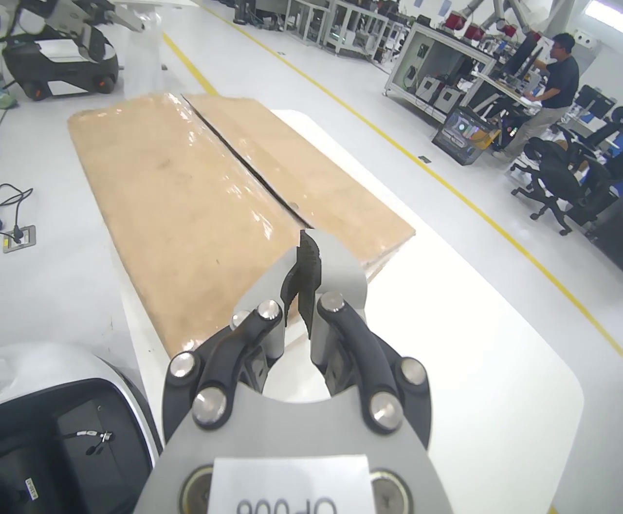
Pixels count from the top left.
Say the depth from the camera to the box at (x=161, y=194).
It's 7.7 inches away.
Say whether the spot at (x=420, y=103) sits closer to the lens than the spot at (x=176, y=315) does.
Nope
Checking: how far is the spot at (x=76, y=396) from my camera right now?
Maybe 18.3 inches.
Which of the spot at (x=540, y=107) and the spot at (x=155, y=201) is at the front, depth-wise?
The spot at (x=155, y=201), by the look of it.
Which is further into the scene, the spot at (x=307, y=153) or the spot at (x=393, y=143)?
The spot at (x=393, y=143).
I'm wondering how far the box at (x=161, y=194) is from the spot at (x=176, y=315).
It's about 4.3 inches.
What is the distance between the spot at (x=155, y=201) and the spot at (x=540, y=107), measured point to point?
They're about 155.0 inches apart.
